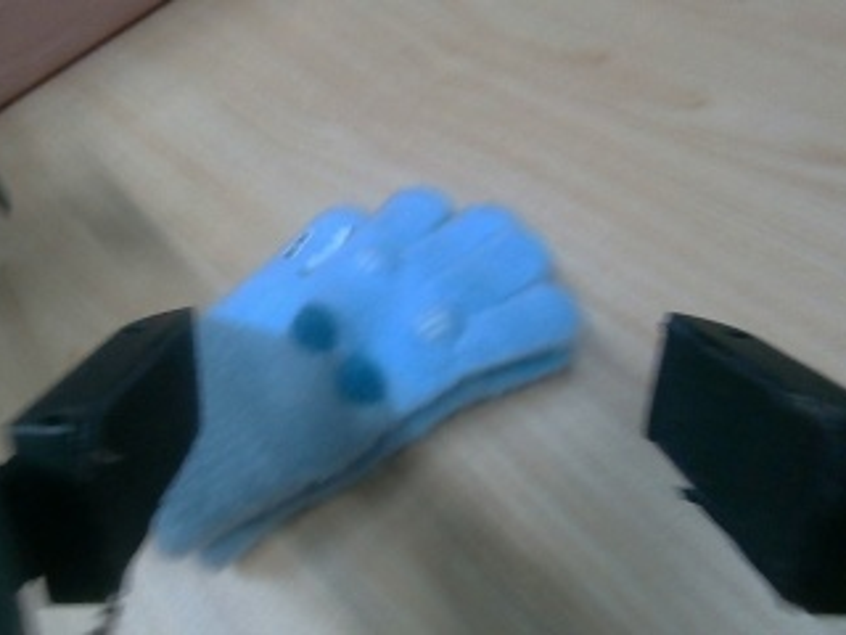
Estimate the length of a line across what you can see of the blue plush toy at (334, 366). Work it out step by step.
Real size: about 7.0 cm
Edge pixels: (272, 259), (387, 455)
Size in pixels = sqrt((387 - 272)^2 + (455 - 259)^2) = 227 px
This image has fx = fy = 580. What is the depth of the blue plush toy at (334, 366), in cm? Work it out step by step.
Distance from the camera = focal length * real size / size in pixels = 580 * 7.0 / 227 = 17.9 cm
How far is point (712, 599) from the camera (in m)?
0.134
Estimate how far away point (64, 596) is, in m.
0.066
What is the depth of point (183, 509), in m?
0.132
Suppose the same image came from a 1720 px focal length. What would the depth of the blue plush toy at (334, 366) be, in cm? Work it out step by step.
Distance from the camera = focal length * real size / size in pixels = 1720 * 7.0 / 227 = 53.0 cm
